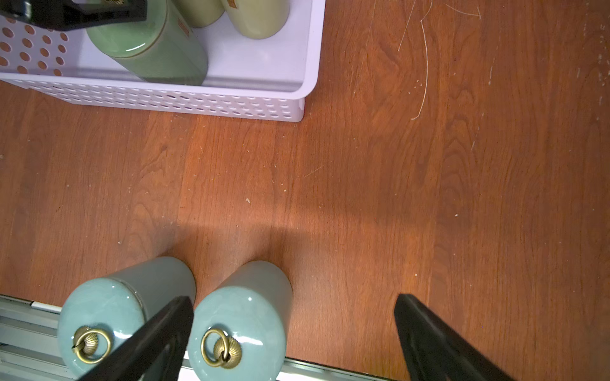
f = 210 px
Direction to move the gripper sideways, toward the green canister at (155, 46): left.
The sideways direction that takes the gripper toward the basket at (261, 78) is left.
Best lateral move for the gripper to clear the pale blue tea canister at (113, 303): right.
The vertical direction in the picture that takes the pale blue tea canister at (113, 303) to the basket at (261, 78) is up.
The pale blue tea canister at (113, 303) is the target; the vertical direction the green canister at (155, 46) needs to travel in the image is down.
Pushing the basket at (261, 78) to the pale blue tea canister at (113, 303) moves it, in depth from the camera, closer
